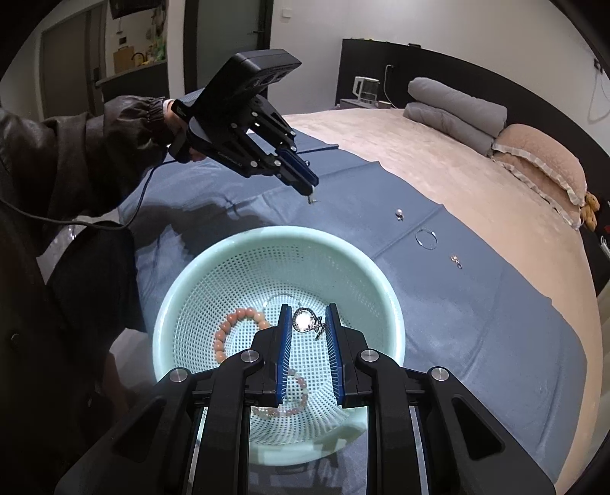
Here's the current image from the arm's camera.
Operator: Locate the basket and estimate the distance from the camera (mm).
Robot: [266, 243], 234 mm
